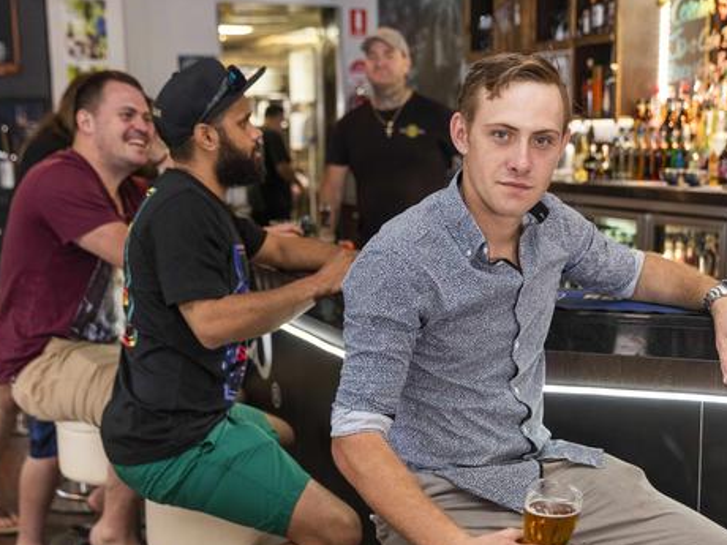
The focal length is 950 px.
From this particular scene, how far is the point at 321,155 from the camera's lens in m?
9.81

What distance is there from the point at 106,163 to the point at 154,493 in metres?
1.39

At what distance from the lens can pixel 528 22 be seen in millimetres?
6392

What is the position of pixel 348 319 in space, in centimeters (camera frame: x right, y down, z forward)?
(-3, 8, 163)

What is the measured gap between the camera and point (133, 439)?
2133 millimetres

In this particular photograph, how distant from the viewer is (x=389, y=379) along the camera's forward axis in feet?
5.21

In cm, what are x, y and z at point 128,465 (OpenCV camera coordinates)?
(-53, 43, 214)

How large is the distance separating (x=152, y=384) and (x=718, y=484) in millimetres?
1303

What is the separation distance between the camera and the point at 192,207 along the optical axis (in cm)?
213

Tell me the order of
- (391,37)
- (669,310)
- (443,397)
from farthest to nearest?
(391,37) → (669,310) → (443,397)

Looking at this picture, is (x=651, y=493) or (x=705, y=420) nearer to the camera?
(x=651, y=493)

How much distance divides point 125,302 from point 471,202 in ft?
3.25

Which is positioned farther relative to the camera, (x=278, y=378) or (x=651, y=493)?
(x=278, y=378)

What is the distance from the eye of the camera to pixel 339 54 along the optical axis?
8.71m

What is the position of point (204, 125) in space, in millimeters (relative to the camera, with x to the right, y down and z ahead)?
(-380, -352, 2279)

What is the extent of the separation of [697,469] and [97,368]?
173cm

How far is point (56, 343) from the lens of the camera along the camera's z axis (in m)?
3.04

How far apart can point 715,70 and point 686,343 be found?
13.5 ft

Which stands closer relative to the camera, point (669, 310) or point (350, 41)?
point (669, 310)

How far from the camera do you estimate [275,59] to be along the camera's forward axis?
42.6 ft

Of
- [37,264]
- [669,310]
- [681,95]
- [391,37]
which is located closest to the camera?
[669,310]

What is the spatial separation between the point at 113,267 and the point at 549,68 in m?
1.92

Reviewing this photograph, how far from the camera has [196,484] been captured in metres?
2.07
